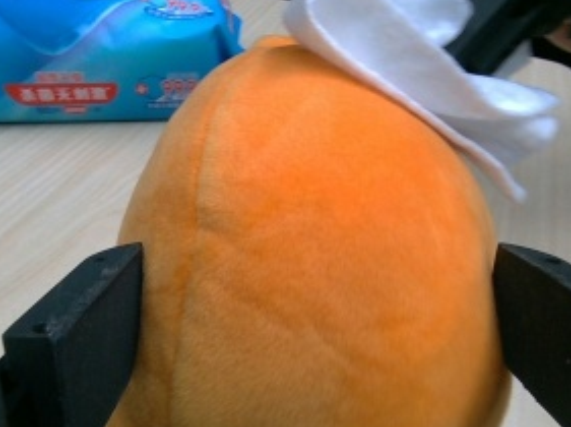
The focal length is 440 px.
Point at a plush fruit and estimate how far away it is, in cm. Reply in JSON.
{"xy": [315, 277], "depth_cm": 7.5}
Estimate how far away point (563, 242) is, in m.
0.238
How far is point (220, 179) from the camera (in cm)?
7.9
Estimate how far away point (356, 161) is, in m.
0.080
